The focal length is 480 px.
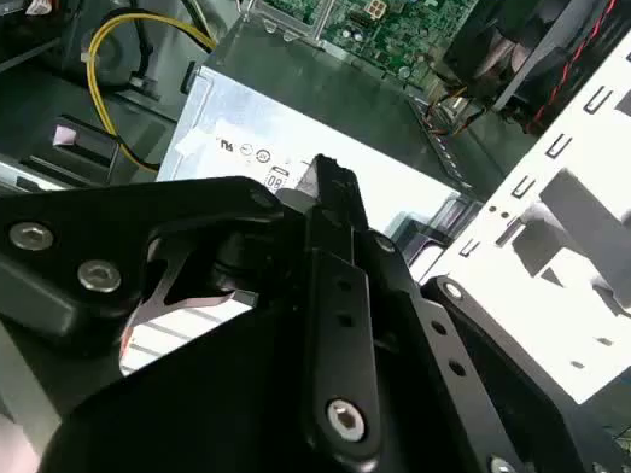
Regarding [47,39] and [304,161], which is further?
[47,39]

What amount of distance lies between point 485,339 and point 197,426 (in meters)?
0.067

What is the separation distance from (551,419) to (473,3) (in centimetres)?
29.4

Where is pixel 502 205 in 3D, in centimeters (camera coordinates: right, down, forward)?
(8.3, -1.4, 21.6)

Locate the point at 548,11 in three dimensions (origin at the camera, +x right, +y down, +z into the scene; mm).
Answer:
(99, -96, 203)

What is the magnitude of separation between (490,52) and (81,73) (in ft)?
0.915

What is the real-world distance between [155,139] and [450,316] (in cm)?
27.5

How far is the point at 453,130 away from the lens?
27.6 centimetres

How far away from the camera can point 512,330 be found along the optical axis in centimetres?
50.0

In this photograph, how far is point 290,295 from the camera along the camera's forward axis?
9.9 centimetres

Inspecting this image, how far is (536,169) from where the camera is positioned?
206 millimetres

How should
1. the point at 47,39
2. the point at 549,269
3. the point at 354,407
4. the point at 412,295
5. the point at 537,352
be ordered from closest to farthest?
the point at 354,407
the point at 412,295
the point at 47,39
the point at 549,269
the point at 537,352

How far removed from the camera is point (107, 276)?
0.073 m

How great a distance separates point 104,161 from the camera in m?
0.221

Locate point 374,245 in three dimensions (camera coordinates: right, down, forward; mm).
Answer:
(15, 2, 124)

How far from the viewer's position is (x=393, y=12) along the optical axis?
0.312 meters

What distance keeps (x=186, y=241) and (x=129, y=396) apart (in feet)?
0.131

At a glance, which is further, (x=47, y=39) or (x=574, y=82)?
(x=47, y=39)

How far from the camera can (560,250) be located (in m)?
0.387

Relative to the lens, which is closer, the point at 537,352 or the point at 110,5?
the point at 110,5

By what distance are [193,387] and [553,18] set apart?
0.694ft

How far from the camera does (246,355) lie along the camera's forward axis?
0.079 m

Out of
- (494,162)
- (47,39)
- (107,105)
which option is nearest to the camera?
(494,162)
